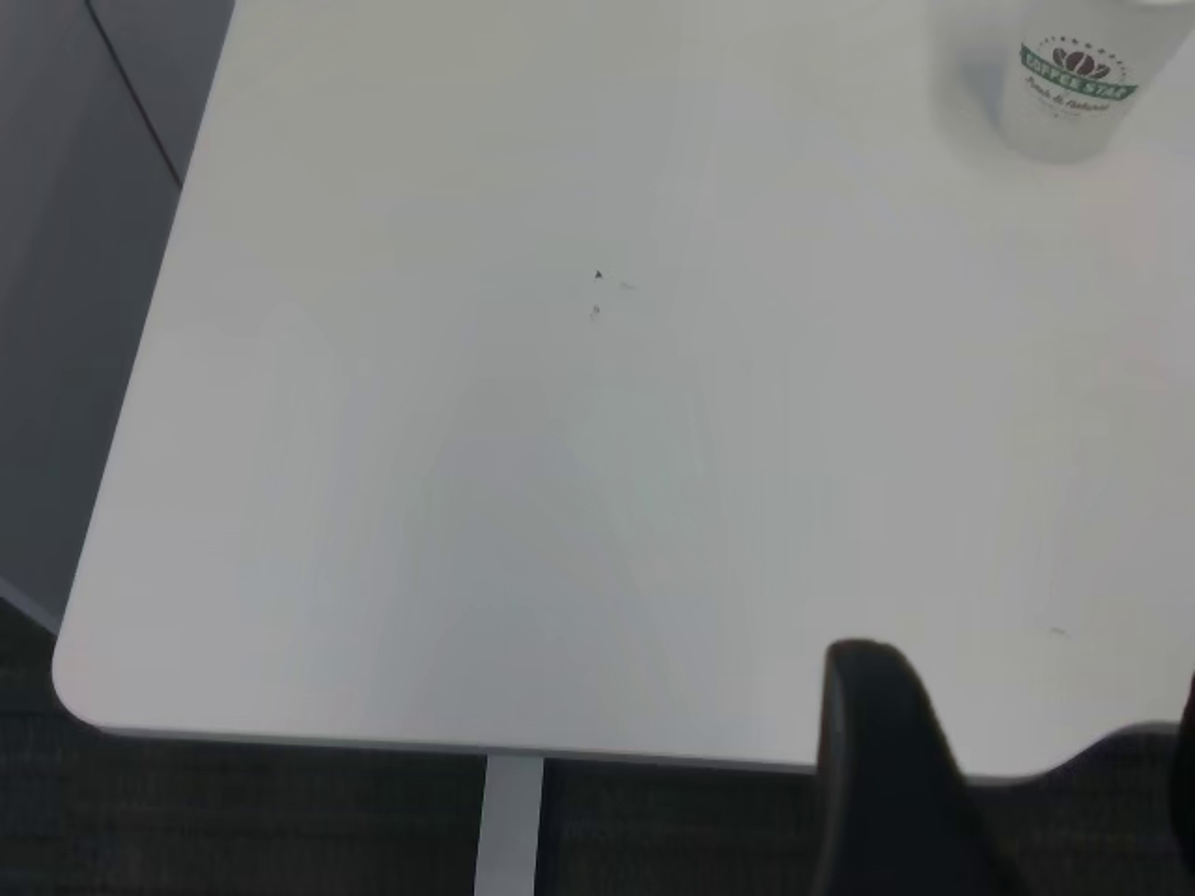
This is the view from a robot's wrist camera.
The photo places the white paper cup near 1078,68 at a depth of 20.5 inches.
